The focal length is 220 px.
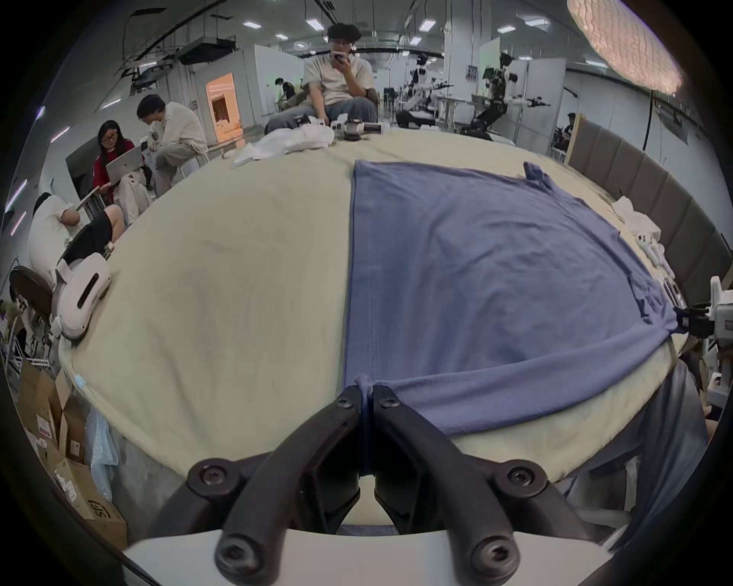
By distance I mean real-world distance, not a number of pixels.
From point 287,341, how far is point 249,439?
0.082 meters

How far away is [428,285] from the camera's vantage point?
0.631 ft

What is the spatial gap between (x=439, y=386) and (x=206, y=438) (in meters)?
0.176

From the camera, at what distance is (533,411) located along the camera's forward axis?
0.112 meters

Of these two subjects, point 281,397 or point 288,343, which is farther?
point 288,343

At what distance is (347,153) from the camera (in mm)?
481

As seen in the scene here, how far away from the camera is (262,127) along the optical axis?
456.5 centimetres

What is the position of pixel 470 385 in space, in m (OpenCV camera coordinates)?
(0.071, 0.063, 0.129)

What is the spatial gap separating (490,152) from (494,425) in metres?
0.861

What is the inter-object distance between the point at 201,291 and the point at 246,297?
0.068 meters

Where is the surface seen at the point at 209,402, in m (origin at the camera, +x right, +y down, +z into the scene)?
(-0.123, 0.085, 0.126)

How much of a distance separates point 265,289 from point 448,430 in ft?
0.638

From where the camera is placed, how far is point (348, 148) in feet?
1.695

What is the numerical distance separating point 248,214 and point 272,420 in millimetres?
300

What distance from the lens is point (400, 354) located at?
0.151 metres

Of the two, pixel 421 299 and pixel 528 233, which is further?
pixel 528 233

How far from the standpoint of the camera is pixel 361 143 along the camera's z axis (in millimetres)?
563

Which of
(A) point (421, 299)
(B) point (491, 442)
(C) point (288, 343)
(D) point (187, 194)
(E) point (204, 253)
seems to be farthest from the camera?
(D) point (187, 194)

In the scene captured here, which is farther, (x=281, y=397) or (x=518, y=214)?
(x=518, y=214)

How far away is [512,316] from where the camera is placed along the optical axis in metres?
0.166

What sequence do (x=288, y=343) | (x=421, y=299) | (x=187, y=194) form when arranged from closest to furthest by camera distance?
(x=288, y=343) < (x=421, y=299) < (x=187, y=194)

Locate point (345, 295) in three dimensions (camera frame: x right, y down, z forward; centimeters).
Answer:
(-1.9, 0.2, 19.0)

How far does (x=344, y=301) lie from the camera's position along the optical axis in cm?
18.6
